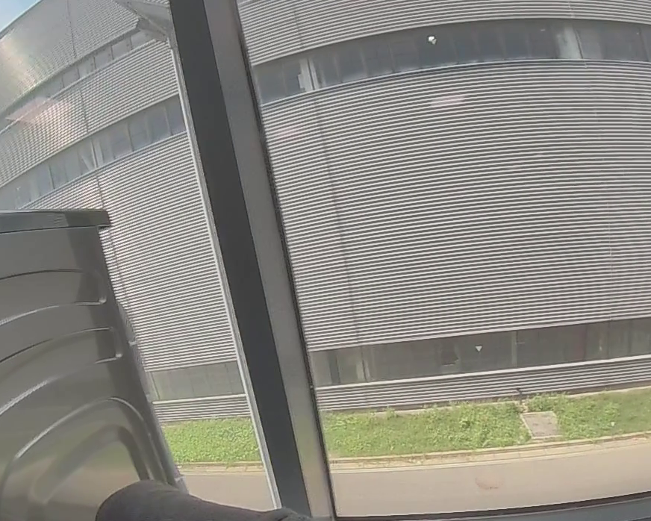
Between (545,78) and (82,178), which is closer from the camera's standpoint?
(545,78)

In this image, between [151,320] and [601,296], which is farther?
[151,320]

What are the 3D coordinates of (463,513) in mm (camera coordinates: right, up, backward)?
(338, -560, -746)

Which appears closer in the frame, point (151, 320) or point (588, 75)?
point (588, 75)

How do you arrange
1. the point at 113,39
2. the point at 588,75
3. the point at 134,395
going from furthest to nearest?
the point at 113,39, the point at 588,75, the point at 134,395

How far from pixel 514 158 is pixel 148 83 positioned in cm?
71.9

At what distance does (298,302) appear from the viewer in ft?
2.467

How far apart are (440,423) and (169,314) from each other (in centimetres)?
62.7

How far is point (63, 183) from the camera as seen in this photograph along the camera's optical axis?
0.816m

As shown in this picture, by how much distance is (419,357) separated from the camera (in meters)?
0.733

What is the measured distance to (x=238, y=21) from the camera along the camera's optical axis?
0.724 metres

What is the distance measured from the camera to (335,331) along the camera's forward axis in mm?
751

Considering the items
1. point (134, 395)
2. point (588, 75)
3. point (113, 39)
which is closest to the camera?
point (134, 395)

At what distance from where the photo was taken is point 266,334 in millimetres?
658

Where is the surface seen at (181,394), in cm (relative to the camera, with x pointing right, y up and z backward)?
(-33.6, -29.9, -82.1)

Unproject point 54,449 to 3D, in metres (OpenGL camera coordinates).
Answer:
(-0.311, -0.198, -0.340)

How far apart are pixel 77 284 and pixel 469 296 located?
646 mm

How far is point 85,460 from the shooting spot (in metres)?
0.380

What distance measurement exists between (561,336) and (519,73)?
48.6 centimetres

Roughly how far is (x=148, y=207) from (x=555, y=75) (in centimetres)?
82.1

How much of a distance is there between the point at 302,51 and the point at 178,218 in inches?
15.73

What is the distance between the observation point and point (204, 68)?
25.75 inches

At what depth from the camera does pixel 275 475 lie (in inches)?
25.95
